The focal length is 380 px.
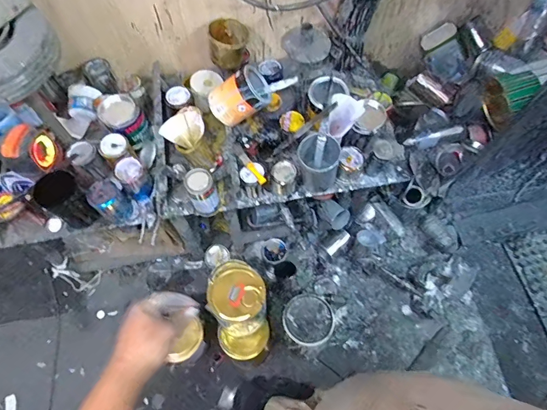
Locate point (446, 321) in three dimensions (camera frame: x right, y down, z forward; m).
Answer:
(0.645, 0.434, 1.410)

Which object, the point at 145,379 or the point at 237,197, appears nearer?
the point at 145,379

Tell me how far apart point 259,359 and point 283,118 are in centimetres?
85.6

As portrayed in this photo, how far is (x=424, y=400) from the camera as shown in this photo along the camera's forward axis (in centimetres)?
33.8

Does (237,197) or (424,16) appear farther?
(424,16)

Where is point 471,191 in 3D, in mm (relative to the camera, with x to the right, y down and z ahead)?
(747, -51, 1433)

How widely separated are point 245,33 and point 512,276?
1360mm

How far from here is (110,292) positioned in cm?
148.3

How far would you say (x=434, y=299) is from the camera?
1432 millimetres

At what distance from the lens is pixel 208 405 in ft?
4.278

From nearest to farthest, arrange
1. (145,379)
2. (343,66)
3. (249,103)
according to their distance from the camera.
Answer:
(145,379) < (249,103) < (343,66)

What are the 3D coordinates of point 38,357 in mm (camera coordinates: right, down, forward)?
(-858, 556, 1383)

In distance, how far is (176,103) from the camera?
1.027 meters

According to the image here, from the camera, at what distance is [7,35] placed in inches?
28.08

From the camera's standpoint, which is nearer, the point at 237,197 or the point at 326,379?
the point at 237,197

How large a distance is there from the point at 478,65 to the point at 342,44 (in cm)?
53.7

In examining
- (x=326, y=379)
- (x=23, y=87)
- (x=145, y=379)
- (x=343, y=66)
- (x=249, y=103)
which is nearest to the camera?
(x=145, y=379)

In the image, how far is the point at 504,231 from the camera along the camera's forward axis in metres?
1.585

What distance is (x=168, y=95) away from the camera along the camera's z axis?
1033mm

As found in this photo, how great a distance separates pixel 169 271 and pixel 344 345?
28.71 inches

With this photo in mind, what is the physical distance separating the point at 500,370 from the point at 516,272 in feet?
1.286

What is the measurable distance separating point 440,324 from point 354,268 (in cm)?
36.9

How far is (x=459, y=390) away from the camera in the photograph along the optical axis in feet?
1.220
